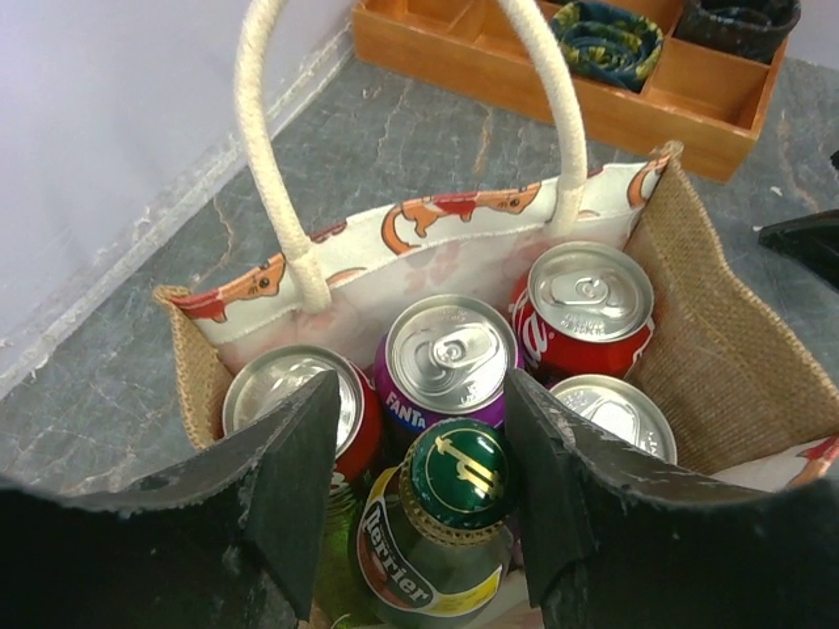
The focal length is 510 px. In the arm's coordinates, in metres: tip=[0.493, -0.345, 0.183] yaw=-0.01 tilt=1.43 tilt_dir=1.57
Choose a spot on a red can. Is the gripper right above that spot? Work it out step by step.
Red can: at (581, 311)
Where the gripper would land: (426, 440)
Gap right in the picture ≈ 0.065 m
Gap up in the picture ≈ 0.052 m
Picture right, in the arm's axes = (cos(yaw), sin(yaw)) = (cos(-0.01), sin(-0.01)) = (1.000, -0.010)
Picture up, in the arm's axes = (-sin(yaw), cos(yaw)) = (0.010, 1.000)
Move = gap right × picture right + gap up × picture up = 0.065 × (1.000, -0.010) + 0.052 × (0.010, 1.000) = (0.066, 0.051) m
New position = tip + move = (0.493, -0.345) + (0.066, 0.051) = (0.559, -0.294) m
Distance to move = √(0.066² + 0.051²) = 0.083 m
Lined up (within 0.02 m)? 0.083 ≥ 0.02, so no
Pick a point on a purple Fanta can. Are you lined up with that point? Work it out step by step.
Purple Fanta can: at (443, 359)
Where the gripper would land: (426, 440)
Gap right in the picture ≈ 0.008 m
Gap up in the picture ≈ 0.030 m
Picture right, in the arm's axes = (cos(yaw), sin(yaw)) = (cos(-0.01), sin(-0.01)) = (1.000, -0.010)
Picture up, in the arm's axes = (-sin(yaw), cos(yaw)) = (0.010, 1.000)
Move = gap right × picture right + gap up × picture up = 0.008 × (1.000, -0.010) + 0.030 × (0.010, 1.000) = (0.008, 0.030) m
New position = tip + move = (0.493, -0.345) + (0.008, 0.030) = (0.501, -0.315) m
Distance to move = √(0.008² + 0.030²) = 0.031 m
Lined up (within 0.02 m)? 0.031 ≥ 0.02, so no
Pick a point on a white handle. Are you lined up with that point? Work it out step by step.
White handle: at (543, 38)
Where the gripper would land: (426, 440)
Gap right in the picture ≈ 0.042 m
Gap up in the picture ≈ 0.098 m
Picture right, in the arm's axes = (cos(yaw), sin(yaw)) = (cos(-0.01), sin(-0.01)) = (1.000, -0.010)
Picture up, in the arm's axes = (-sin(yaw), cos(yaw)) = (0.010, 1.000)
Move = gap right × picture right + gap up × picture up = 0.042 × (1.000, -0.010) + 0.098 × (0.010, 1.000) = (0.043, 0.098) m
New position = tip + move = (0.493, -0.345) + (0.043, 0.098) = (0.536, -0.247) m
Distance to move = √(0.043² + 0.098²) = 0.107 m
Lined up (within 0.02 m)? 0.107 ≥ 0.02, so no
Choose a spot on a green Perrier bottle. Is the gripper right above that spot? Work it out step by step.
Green Perrier bottle: at (452, 497)
Where the gripper would land: (426, 440)
Gap right in the picture ≈ 0.008 m
Gap up in the picture ≈ -0.038 m
Picture right, in the arm's axes = (cos(yaw), sin(yaw)) = (cos(-0.01), sin(-0.01)) = (1.000, -0.010)
Picture up, in the arm's axes = (-sin(yaw), cos(yaw)) = (0.010, 1.000)
Move = gap right × picture right + gap up × picture up = 0.008 × (1.000, -0.010) + (-0.038) × (0.010, 1.000) = (0.008, -0.038) m
New position = tip + move = (0.493, -0.345) + (0.008, -0.038) = (0.501, -0.383) m
Distance to move = √(0.008² + (-0.038)²) = 0.039 m
Lined up (within 0.02 m)? 0.039 ≥ 0.02, so no
